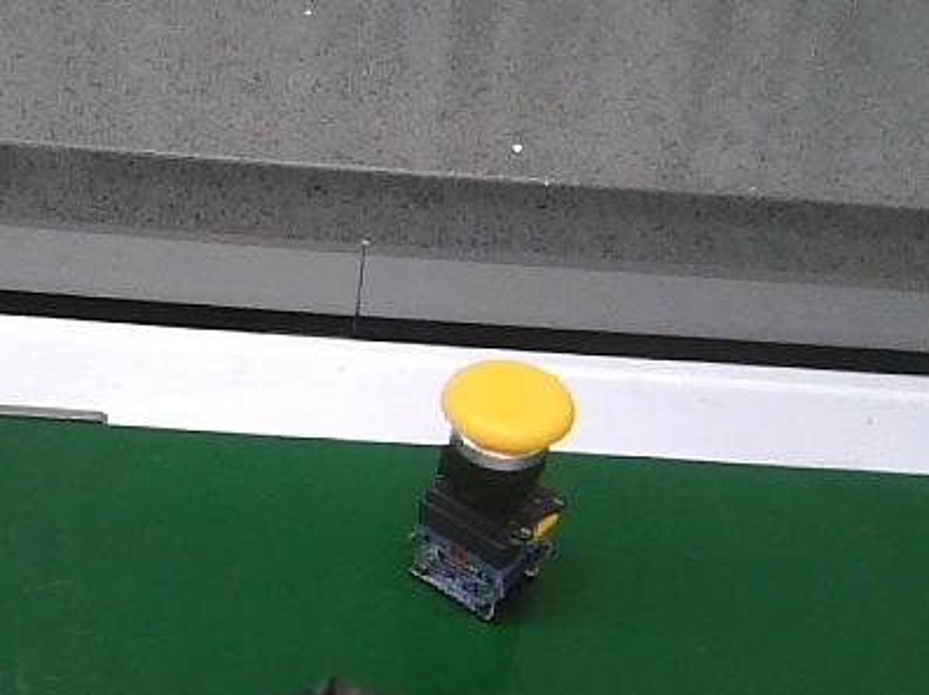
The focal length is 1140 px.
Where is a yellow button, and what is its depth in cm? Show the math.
Pixel: (501, 403)
Endpoints: (443, 407), (574, 407)
Apparent size = 574 − 443 = 131 px
Actual size ≈ 3.7 cm
Distance = focal length × actual size / apparent size = 1140 × 3.7 / 131 = 32.2 cm
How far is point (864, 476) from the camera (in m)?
0.425
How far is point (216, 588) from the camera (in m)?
0.367
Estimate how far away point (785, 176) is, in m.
0.542
